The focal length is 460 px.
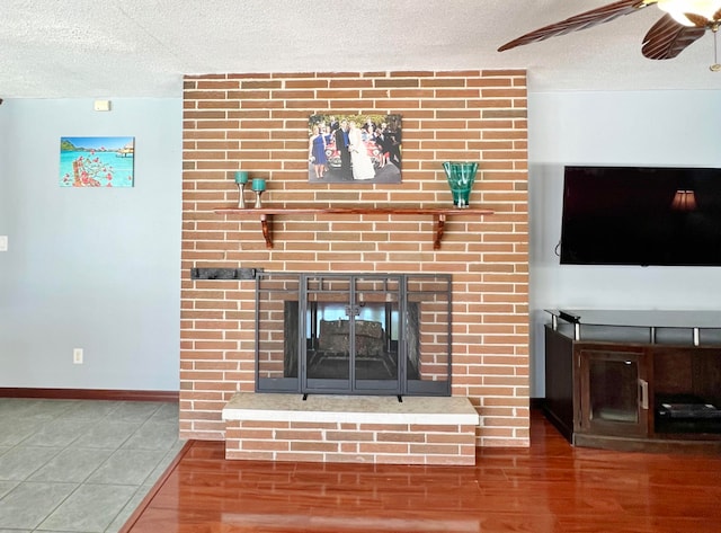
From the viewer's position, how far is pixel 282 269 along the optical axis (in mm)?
2633

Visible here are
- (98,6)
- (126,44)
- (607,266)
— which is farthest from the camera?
(607,266)

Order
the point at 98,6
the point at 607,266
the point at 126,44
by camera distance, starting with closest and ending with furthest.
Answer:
the point at 98,6
the point at 126,44
the point at 607,266

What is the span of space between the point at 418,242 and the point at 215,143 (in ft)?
4.27

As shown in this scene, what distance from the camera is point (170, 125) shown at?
125 inches

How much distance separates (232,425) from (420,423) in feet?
3.21

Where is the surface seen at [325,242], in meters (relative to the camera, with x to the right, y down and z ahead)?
(-0.20, -0.14, 2.62)

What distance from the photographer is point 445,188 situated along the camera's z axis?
102 inches

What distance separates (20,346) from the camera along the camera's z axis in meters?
3.29

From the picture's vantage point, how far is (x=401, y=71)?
2.58 m

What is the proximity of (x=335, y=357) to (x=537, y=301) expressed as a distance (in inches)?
57.2

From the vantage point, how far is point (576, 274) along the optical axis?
3.08 metres

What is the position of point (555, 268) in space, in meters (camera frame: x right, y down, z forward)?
(1.32, 0.02, 3.09)

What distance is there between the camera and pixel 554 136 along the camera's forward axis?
306cm

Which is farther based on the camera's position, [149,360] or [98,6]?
[149,360]

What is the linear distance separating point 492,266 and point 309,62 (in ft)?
4.98

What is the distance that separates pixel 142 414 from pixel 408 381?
5.89 ft

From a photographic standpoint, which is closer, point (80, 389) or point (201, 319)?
point (201, 319)

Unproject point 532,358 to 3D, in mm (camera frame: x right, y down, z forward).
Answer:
(1180, 635, 3127)

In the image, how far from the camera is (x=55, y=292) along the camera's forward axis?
327 cm

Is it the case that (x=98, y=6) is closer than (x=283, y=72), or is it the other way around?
(x=98, y=6)

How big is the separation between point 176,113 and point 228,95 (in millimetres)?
765

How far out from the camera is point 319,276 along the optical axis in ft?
8.59
